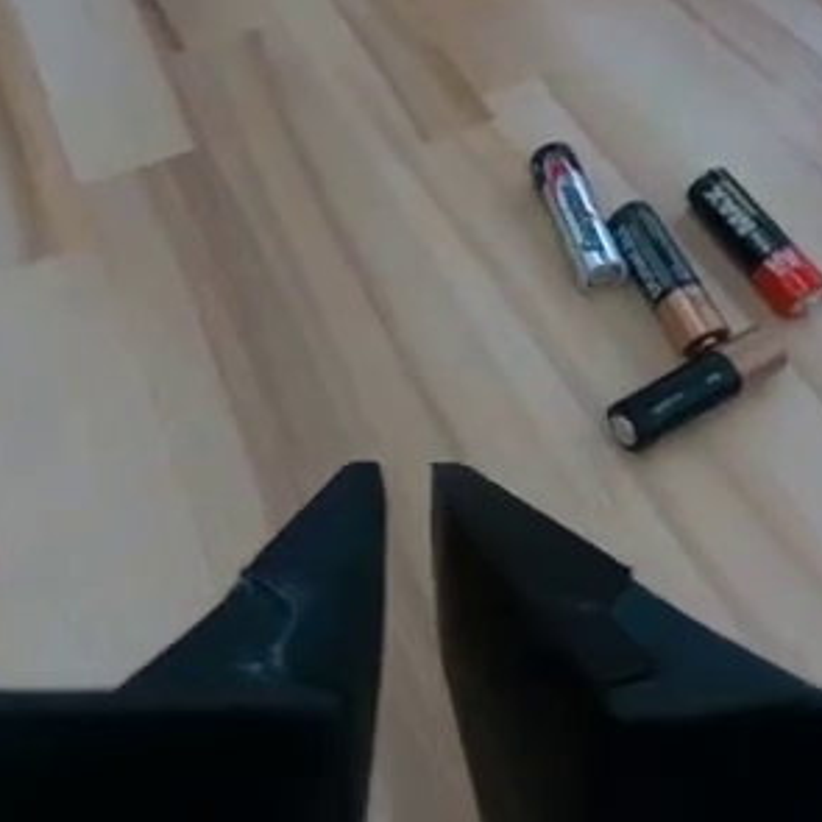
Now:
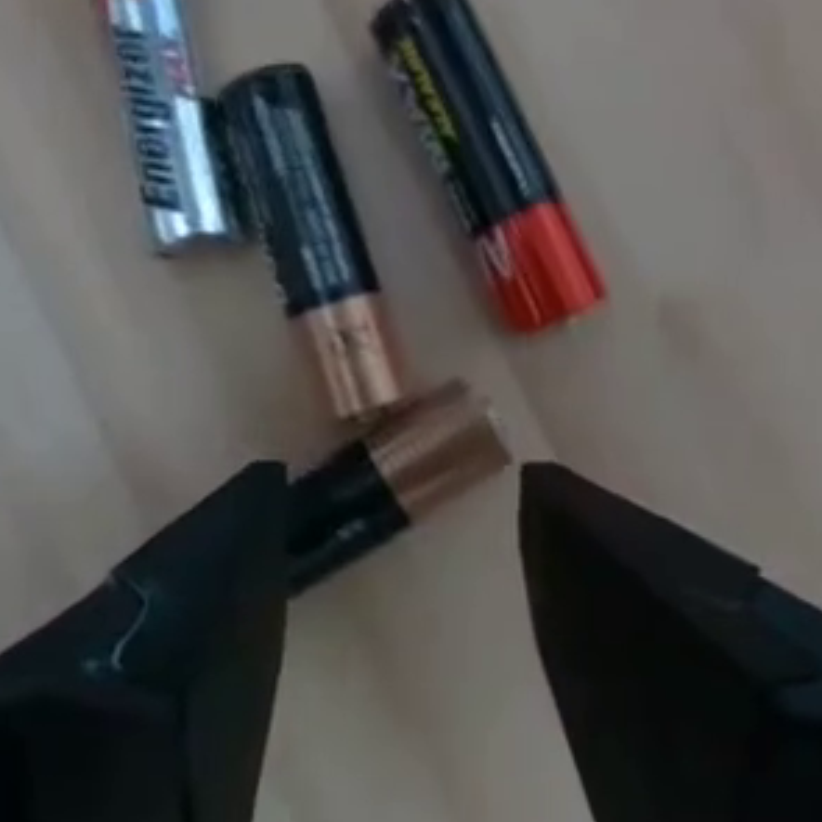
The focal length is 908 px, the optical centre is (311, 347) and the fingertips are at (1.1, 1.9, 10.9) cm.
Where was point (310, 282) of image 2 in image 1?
[674, 276]
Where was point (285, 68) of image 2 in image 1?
[641, 203]
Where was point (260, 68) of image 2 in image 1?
[630, 202]
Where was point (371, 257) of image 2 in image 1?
[697, 276]
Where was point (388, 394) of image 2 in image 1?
[720, 326]
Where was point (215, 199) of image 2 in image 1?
[615, 252]
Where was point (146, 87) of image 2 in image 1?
[579, 210]
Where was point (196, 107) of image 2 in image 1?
[601, 222]
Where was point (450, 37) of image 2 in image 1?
[727, 190]
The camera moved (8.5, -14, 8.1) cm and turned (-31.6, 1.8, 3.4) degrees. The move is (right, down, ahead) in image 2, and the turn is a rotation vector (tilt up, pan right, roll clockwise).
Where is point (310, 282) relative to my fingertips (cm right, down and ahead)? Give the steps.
Same point in image 1: (674, 276)
Lens distortion: small
Without the rotation = (674, 276) rotated by (31.6, -1.8, -3.4) degrees = (700, -338)
Shift in y = -338 - 282 = -620 px
Pixels from centre = -338 - 347 = -685 px
Depth = (focal length * move down - pixels from centre * move ahead) / shift = (908 * (-14) - (-685) * 8.1) / (-620) = (-12712 - (-5548.5)) / (-620) = -7163.5 / (-620) = 11.6 cm
Right of the camera = (x - centre x) * depth / focal length = (310 - 311) * 11.6 / 908 = 0.0 cm
Down from the camera = (y - centre y) * depth / focal length = (282 - 347) * 11.6 / 908 = -0.8 cm
From the fingertips = (right, down, depth) - fingertips = (0.0, -0.8, 11.6) - (1.1, 1.9, 10.9) = (-1.1, -2.7, 0.7) cm
Is that point where the fingertips would close? no
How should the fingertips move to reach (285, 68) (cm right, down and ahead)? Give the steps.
Same point in image 1: (641, 203)
Lens distortion: small
Without the rotation = (641, 203) rotated by (31.6, -1.8, -3.4) degrees = (674, -453)
Shift in y = -453 - 68 = -521 px
Pixels from centre = -453 - 347 = -800 px
Depth = (focal length * move down - pixels from centre * move ahead) / shift = (908 * (-14) - (-800) * 8.1) / (-521) = (-12712 - (-6480)) / (-521) = -6232 / (-521) = 12.0 cm
Right of the camera = (x - centre x) * depth / focal length = (285 - 311) * 12.0 / 908 = -0.3 cm
Down from the camera = (y - centre y) * depth / focal length = (68 - 347) * 12.0 / 908 = -3.7 cm
From the fingertips = (right, down, depth) - fingertips = (-0.3, -3.7, 12.0) - (1.1, 1.9, 10.9) = (-1.4, -5.6, 1.1) cm
Is that point where the fingertips would close? no
